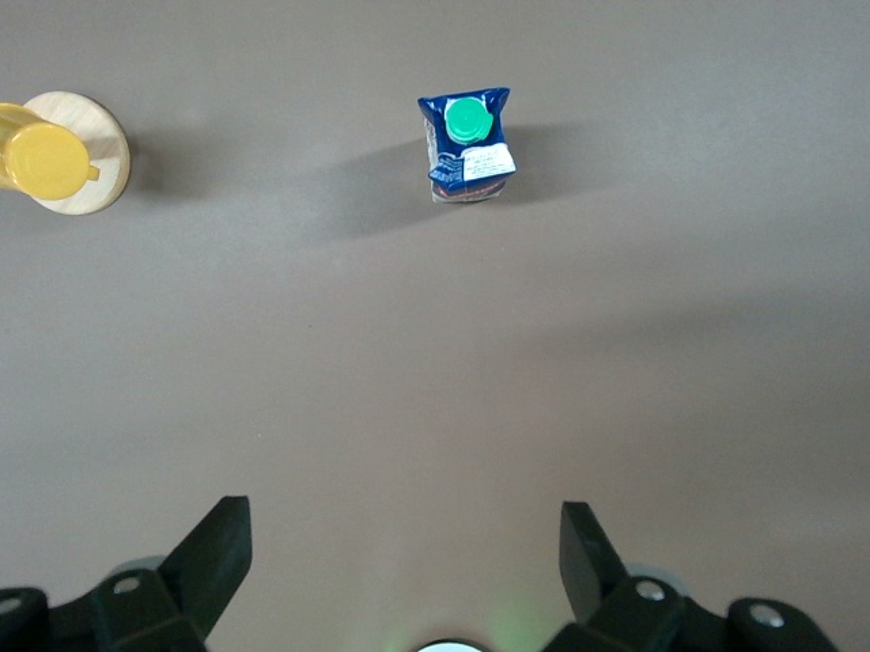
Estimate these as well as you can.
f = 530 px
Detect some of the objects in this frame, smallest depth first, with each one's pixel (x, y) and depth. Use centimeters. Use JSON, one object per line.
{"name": "blue drink pouch", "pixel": [471, 159], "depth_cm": 38.7}
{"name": "yellow plastic cup", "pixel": [41, 159], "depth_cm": 44.1}
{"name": "round wooden coaster", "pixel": [105, 141], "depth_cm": 56.6}

